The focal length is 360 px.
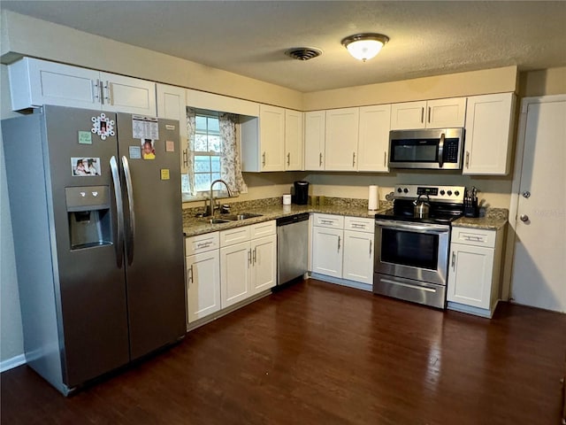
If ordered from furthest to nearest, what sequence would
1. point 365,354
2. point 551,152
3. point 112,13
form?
point 551,152 → point 365,354 → point 112,13

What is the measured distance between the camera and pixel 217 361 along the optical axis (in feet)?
8.89

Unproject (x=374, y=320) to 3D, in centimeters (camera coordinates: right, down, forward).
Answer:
(87, 103, 342)

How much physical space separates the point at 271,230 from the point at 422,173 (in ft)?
6.30

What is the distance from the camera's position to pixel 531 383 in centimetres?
246

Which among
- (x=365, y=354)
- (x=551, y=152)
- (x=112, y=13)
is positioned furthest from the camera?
(x=551, y=152)

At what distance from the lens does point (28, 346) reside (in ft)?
8.54

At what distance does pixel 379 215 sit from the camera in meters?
3.96

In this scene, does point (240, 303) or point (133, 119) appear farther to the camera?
point (240, 303)

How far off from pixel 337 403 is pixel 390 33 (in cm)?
249

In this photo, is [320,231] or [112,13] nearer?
[112,13]

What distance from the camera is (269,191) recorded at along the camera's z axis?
15.7 ft

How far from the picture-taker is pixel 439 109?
376 centimetres

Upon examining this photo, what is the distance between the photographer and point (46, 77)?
2352 millimetres

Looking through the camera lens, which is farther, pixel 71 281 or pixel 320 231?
pixel 320 231

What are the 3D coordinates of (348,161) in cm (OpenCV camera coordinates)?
(81, -63, 444)

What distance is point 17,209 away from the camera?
7.98 feet

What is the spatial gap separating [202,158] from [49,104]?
168 cm

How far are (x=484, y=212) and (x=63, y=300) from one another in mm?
3962

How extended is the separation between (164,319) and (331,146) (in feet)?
9.43

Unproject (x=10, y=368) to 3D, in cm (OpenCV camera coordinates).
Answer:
(-198, 113, 260)

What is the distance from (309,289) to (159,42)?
9.71ft

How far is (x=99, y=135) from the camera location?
7.52 feet
